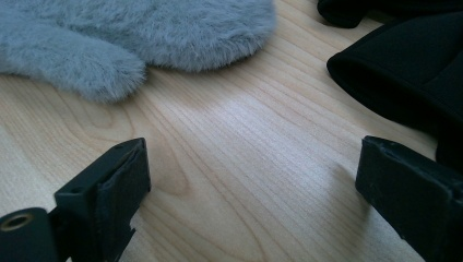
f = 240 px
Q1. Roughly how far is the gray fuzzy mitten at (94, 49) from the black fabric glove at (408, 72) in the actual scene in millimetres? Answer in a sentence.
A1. Measured in 3D, the distance from the gray fuzzy mitten at (94, 49) to the black fabric glove at (408, 72) is 147 millimeters.

